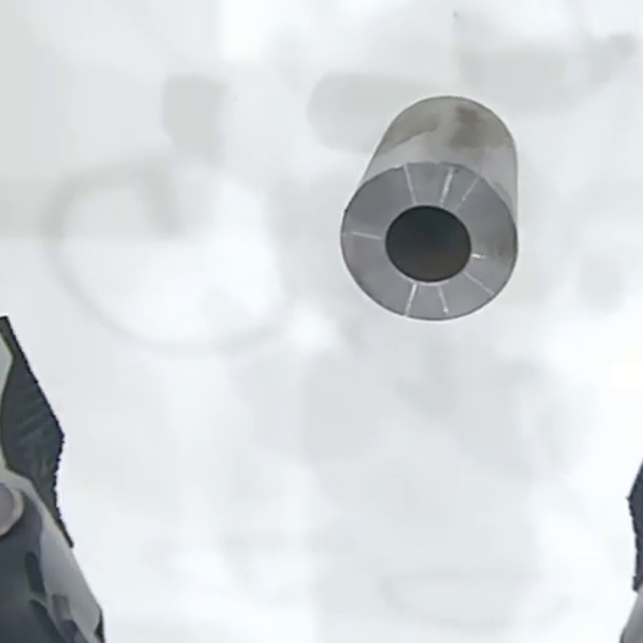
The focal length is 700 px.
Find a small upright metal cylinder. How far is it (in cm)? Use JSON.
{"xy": [424, 228], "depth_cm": 15.6}
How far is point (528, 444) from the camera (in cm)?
23.9
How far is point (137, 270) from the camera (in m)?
0.231
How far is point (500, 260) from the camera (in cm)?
14.9
